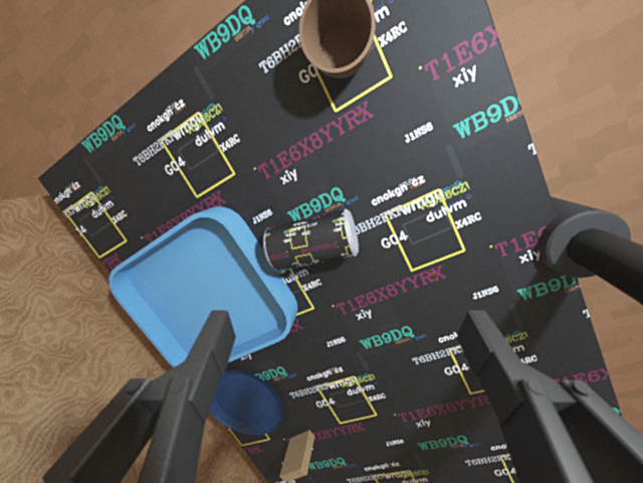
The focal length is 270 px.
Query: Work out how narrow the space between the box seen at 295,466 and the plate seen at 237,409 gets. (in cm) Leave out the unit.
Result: 4.5
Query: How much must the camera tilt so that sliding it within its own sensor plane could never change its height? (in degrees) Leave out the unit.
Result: 21
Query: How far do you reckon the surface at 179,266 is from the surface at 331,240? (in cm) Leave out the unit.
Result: 29.3
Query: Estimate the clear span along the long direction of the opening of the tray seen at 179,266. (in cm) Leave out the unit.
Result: 26.1
